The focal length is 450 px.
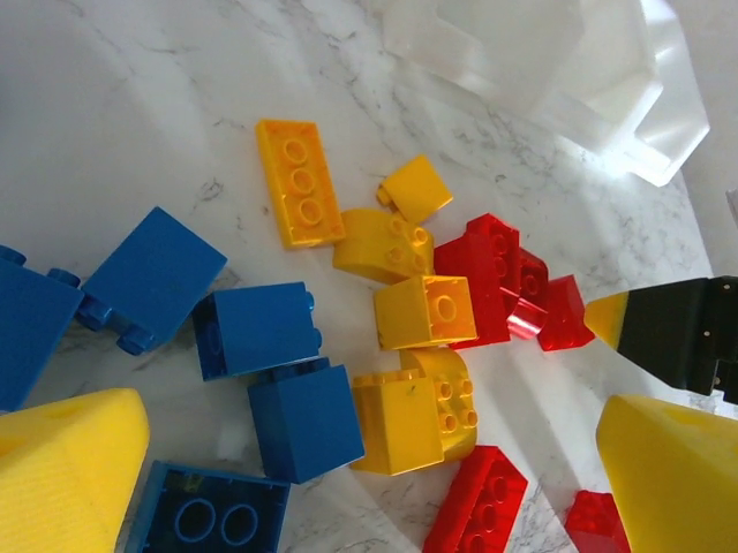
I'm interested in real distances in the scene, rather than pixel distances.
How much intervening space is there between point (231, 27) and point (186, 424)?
199mm

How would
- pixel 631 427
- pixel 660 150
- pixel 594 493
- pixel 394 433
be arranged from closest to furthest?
pixel 631 427
pixel 394 433
pixel 594 493
pixel 660 150

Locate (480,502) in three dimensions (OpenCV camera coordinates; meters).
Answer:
(0.057, 0.116, 0.228)

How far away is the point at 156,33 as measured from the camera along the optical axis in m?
0.210

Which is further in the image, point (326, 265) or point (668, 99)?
point (668, 99)

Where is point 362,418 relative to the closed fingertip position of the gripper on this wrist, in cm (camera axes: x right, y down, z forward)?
(-0.3, 3.6, 10.9)

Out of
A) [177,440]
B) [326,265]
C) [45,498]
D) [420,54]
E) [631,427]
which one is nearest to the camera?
[45,498]

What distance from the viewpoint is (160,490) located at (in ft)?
0.475

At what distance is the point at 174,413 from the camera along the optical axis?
0.175 m

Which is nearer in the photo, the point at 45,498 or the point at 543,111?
the point at 45,498

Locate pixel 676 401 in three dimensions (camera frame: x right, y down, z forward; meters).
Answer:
(0.296, 0.122, 0.428)

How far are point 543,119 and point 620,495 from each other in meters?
0.318

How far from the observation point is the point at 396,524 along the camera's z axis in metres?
0.219

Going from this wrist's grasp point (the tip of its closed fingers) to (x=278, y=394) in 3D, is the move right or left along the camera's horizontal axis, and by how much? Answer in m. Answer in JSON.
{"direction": "left", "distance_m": 0.034}

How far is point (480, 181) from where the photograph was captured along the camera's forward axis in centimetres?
33.0

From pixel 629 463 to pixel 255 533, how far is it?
13.3 centimetres

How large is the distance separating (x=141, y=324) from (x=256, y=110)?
0.436ft

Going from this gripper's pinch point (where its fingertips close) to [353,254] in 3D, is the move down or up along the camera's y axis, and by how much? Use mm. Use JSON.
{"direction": "up", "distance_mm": 40}

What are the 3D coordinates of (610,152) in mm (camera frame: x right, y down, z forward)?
(220, -110, 405)

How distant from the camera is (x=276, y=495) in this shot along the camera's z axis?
16.9 cm

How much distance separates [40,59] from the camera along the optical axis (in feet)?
0.585

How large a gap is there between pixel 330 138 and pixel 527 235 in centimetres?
17.9

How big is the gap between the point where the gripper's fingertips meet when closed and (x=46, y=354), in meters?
0.101

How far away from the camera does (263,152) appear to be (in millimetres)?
220

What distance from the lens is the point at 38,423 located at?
73 mm

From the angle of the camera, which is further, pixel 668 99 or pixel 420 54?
pixel 668 99

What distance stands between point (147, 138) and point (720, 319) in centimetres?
29.3
